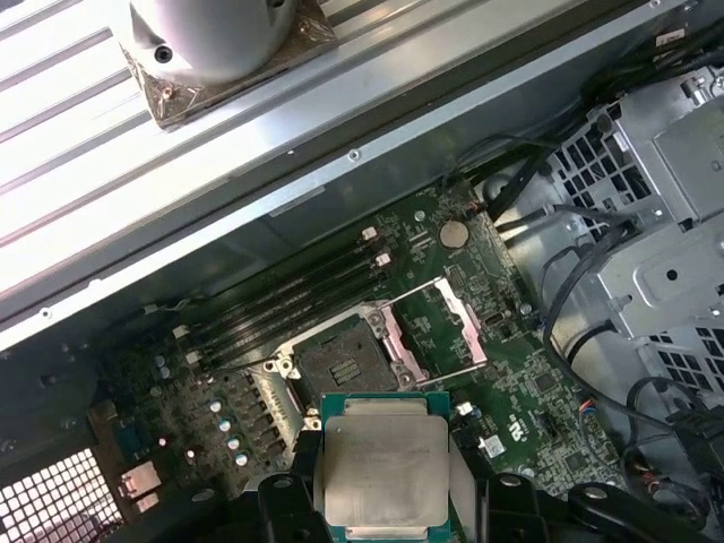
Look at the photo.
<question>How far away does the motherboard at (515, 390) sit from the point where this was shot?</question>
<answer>about 31.6 centimetres</answer>
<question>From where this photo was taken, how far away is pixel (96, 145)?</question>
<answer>about 36.0 centimetres</answer>
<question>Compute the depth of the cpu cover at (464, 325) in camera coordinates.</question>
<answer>about 32.1 centimetres</answer>
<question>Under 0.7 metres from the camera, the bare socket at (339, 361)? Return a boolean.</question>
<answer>true</answer>
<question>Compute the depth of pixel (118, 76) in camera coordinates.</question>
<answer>about 36.6 centimetres</answer>
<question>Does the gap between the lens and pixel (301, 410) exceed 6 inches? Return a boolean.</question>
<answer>true</answer>
